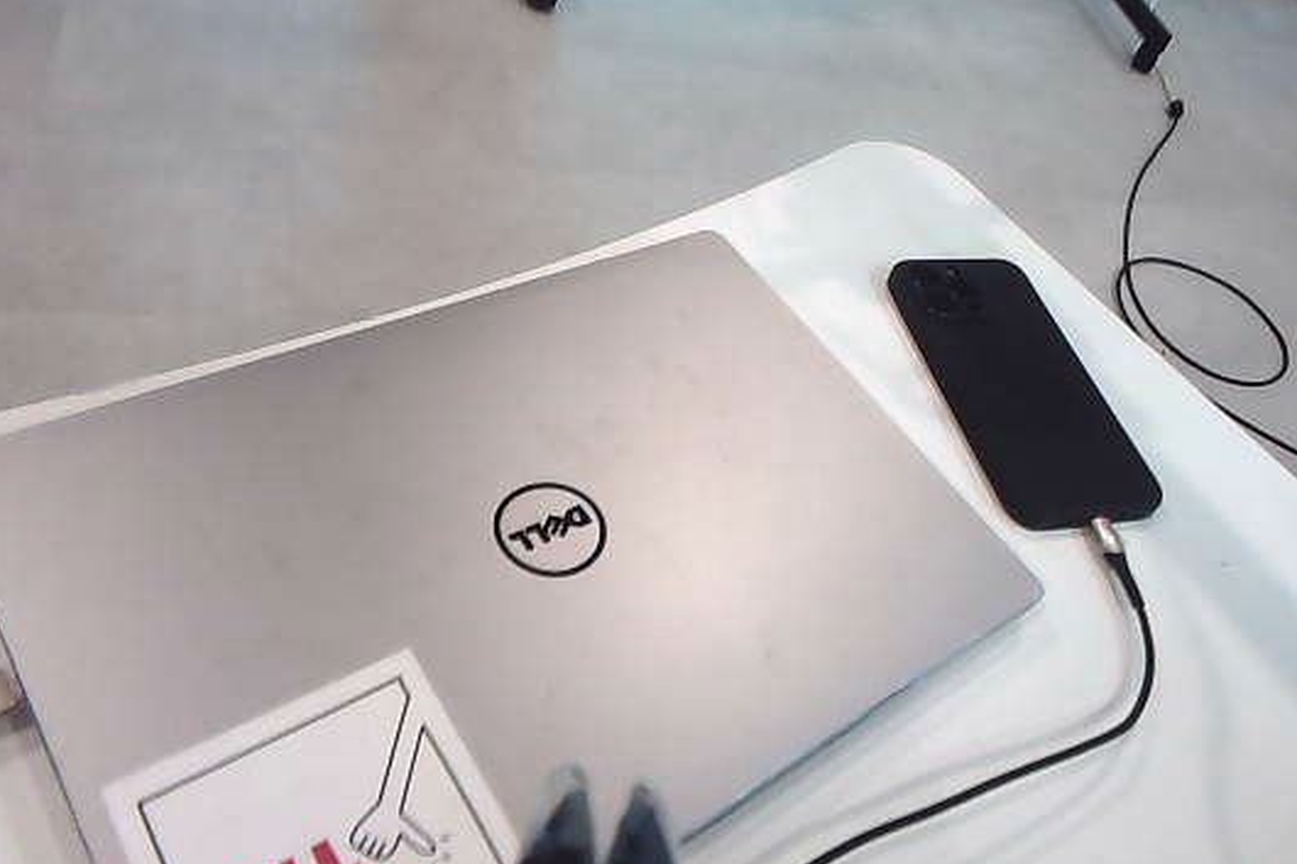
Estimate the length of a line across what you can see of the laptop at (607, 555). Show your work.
Real size: about 32.4 cm
Edge pixels: (38, 724), (925, 461)
Size in pixels = sqrt((925 - 38)^2 + (724 - 461)^2) = 925 px
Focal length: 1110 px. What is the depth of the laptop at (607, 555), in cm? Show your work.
Depth = focal length * real size / size in pixels = 1110 * 32.4 / 925 = 38.9 cm
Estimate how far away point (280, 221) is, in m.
1.45
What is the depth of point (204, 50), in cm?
163.8
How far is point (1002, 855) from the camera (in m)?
0.38
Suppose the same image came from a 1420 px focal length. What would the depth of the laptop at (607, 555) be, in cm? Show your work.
Depth = focal length * real size / size in pixels = 1420 * 32.4 / 925 = 49.7 cm
